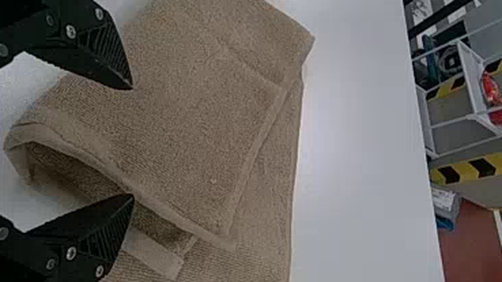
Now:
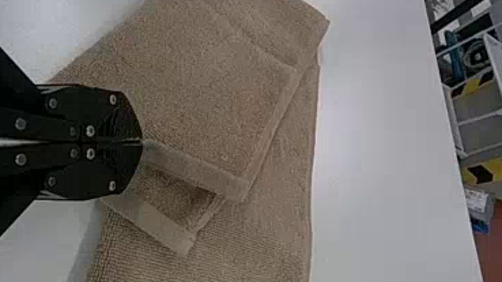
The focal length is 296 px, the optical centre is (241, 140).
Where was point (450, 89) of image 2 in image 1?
[425, 92]
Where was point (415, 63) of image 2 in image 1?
[394, 77]
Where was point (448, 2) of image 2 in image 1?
[427, 7]
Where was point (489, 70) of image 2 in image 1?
[460, 75]
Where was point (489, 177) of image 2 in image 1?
[456, 178]
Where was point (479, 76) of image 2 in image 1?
[452, 81]
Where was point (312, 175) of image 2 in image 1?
[293, 191]
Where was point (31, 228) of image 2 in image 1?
hidden
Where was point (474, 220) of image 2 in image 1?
[441, 218]
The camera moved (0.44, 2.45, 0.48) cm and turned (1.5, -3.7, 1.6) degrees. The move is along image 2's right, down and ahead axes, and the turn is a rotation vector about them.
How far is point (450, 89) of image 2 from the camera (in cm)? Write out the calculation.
Same point in image 1: (425, 92)
Lens distortion: small
Without the rotation = (425, 92) rotated by (-1.5, 3.7, -1.6) degrees = (450, 92)
Shift in y = 92 - 89 = 3 px, too small to triangulate
Depth ≈ 215.6 cm
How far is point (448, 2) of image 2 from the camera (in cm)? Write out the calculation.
Same point in image 1: (427, 7)
Lens distortion: small
Without the rotation = (427, 7) rotated by (-1.5, 3.7, -1.6) degrees = (448, 5)
Shift in y = 5 - 2 = 3 px, too small to triangulate
Depth ≈ 280.6 cm
